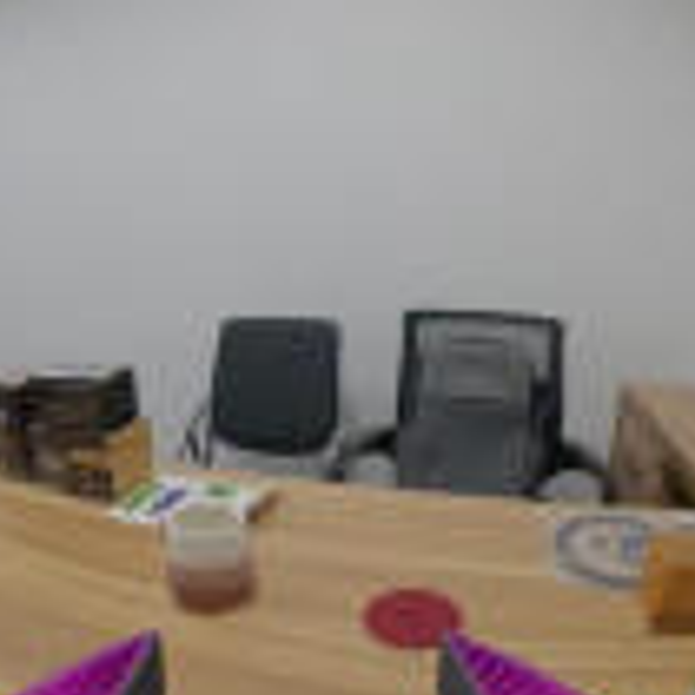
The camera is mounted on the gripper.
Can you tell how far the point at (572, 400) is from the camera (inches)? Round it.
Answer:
67
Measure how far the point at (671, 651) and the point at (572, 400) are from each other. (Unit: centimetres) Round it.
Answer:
137
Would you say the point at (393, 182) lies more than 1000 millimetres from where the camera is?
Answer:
yes
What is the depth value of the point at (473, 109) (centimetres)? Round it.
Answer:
161
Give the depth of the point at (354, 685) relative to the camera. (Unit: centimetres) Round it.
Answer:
39
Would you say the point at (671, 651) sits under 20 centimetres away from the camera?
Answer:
no
